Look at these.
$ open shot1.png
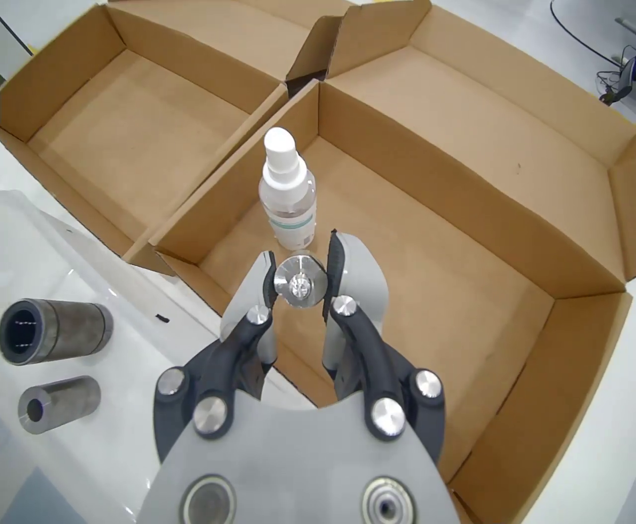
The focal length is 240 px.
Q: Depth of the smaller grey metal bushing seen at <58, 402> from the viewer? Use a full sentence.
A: The image puts the smaller grey metal bushing seen at <58, 402> at a depth of 7.0 in.
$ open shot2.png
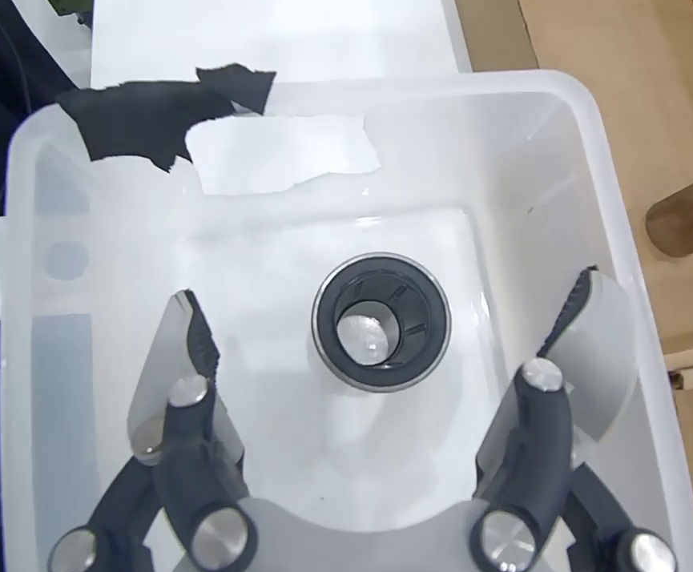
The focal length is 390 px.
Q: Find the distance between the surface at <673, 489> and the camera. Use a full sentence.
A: The estimated depth of the surface at <673, 489> from the camera is 4.1 in.
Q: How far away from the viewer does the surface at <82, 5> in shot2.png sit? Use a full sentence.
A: Relative to the camera, the surface at <82, 5> in shot2.png sits at a depth of 31.8 in.
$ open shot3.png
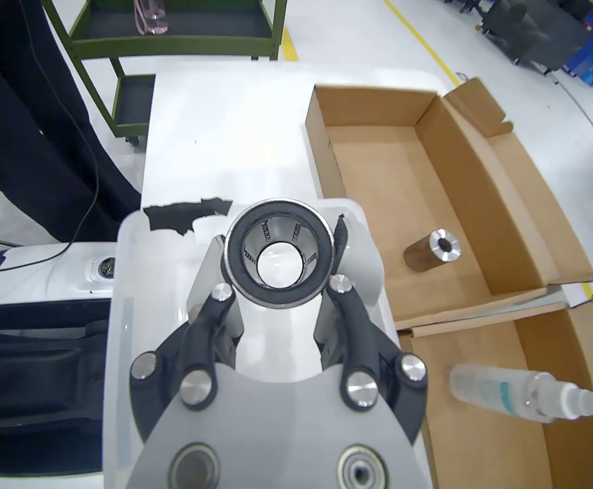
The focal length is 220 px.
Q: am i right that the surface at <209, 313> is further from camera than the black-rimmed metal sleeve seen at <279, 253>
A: no
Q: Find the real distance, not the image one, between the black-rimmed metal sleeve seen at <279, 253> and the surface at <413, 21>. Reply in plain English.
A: Straight-line distance, the black-rimmed metal sleeve seen at <279, 253> to the surface at <413, 21>: 127.1 in.
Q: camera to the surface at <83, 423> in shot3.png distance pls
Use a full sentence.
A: The camera sees the surface at <83, 423> in shot3.png at a depth of 17.2 in.
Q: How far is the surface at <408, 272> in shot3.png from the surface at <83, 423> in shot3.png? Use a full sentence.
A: The Euclidean distance from the surface at <408, 272> in shot3.png to the surface at <83, 423> in shot3.png measures 27.8 in.
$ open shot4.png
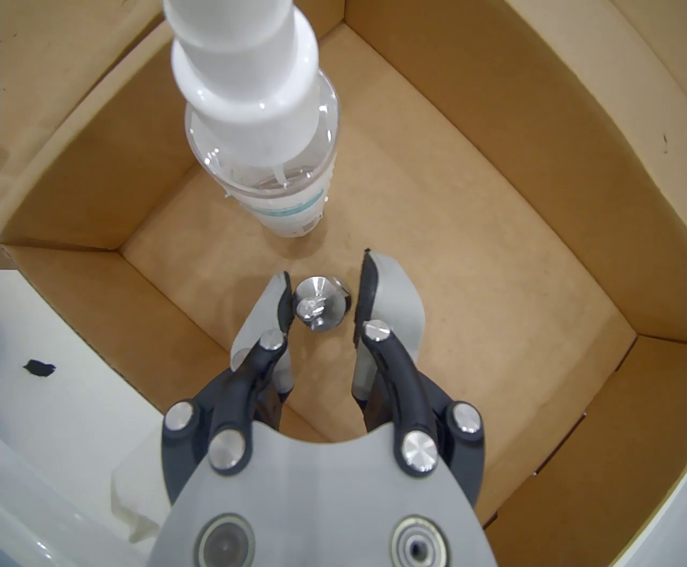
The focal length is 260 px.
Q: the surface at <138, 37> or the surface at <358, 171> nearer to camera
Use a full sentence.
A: In the comparison between the surface at <138, 37> and the surface at <358, 171>, the closer to the camera is the surface at <138, 37>.
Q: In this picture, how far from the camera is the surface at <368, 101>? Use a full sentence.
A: The camera is separated from the surface at <368, 101> by 6.1 in.
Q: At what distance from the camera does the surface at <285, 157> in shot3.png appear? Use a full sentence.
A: Seen from the camera, the surface at <285, 157> in shot3.png lies at a depth of 13.0 in.
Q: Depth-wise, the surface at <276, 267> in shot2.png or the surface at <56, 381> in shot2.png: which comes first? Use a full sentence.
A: Checking the surface at <276, 267> in shot2.png against the surface at <56, 381> in shot2.png, the one with less depth is the surface at <56, 381> in shot2.png.
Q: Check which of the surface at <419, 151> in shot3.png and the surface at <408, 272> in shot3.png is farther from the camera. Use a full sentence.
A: Given the surface at <419, 151> in shot3.png and the surface at <408, 272> in shot3.png, the farther one from the lens is the surface at <419, 151> in shot3.png.
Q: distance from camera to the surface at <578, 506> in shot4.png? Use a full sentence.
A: Looking through the camera, the surface at <578, 506> in shot4.png is about 5.1 in away.
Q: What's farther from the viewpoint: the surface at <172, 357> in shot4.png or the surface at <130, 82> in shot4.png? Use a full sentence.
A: Given the surface at <172, 357> in shot4.png and the surface at <130, 82> in shot4.png, the farther one from the lens is the surface at <172, 357> in shot4.png.
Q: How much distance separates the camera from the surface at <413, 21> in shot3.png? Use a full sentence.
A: From where the picture was taken, the surface at <413, 21> in shot3.png is about 82.1 in away.
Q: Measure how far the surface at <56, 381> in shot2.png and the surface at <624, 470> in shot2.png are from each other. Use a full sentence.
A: The estimated distance from the surface at <624, 470> in shot2.png to the surface at <56, 381> in shot2.png is 7.4 in.
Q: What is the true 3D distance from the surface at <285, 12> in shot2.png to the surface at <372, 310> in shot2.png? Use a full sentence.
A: A straight line from the surface at <285, 12> in shot2.png to the surface at <372, 310> in shot2.png would be 8.2 in long.
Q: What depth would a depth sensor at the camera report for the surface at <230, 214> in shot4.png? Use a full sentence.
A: The depth of the surface at <230, 214> in shot4.png is 6.0 in.
